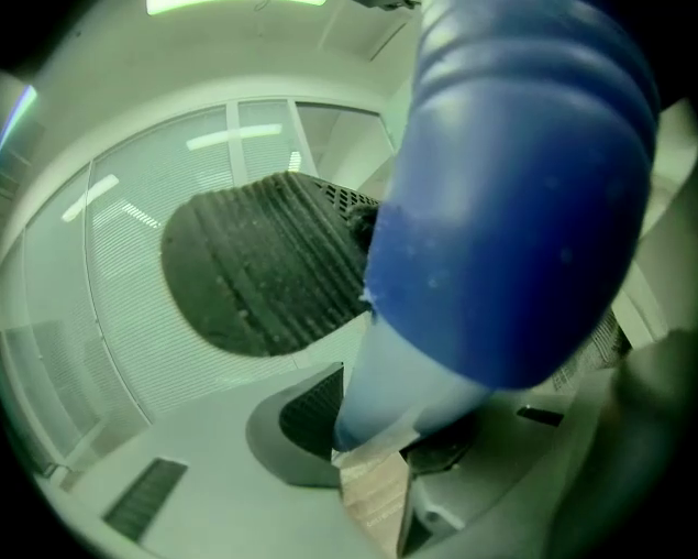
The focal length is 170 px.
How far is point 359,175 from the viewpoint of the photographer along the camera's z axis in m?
2.66

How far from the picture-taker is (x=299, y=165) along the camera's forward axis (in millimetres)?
994

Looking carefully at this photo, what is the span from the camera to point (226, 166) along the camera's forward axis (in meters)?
0.78

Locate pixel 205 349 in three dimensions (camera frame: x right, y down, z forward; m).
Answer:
(-0.836, 0.403, 0.747)

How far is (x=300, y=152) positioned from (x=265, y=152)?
0.24 m

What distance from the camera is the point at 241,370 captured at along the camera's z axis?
0.82 m

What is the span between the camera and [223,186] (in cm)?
78.7

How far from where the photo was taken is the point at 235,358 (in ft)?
2.68

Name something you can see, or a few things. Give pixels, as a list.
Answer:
- blue grip (514,198)

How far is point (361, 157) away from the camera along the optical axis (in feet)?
8.01

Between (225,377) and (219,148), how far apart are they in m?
1.45

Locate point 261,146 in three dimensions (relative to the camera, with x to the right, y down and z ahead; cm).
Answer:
(-59.3, -89.0, 86.8)

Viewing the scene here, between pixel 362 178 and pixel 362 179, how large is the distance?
0.02 m

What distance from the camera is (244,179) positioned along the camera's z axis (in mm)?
840

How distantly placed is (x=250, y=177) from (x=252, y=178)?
0.053 feet
